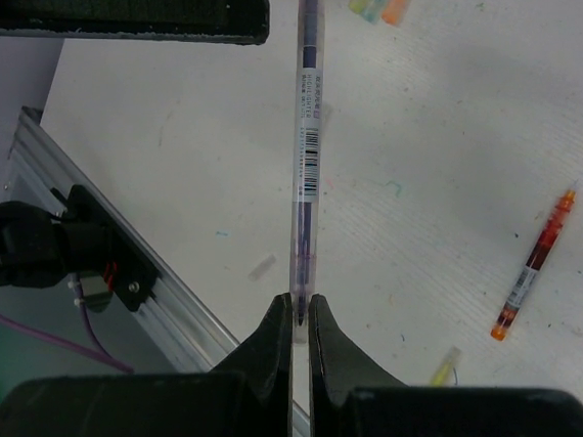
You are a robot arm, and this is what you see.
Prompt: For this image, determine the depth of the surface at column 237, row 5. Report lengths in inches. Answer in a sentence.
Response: In this image, the depth of the surface at column 237, row 5 is roughly 4.4 inches.

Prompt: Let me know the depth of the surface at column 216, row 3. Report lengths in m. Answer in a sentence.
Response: The camera is separated from the surface at column 216, row 3 by 0.110 metres.

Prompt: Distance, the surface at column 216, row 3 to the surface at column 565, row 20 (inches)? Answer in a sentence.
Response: Going straight from the surface at column 216, row 3 to the surface at column 565, row 20 covers 10.5 inches.

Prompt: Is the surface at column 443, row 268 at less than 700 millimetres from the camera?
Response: Yes

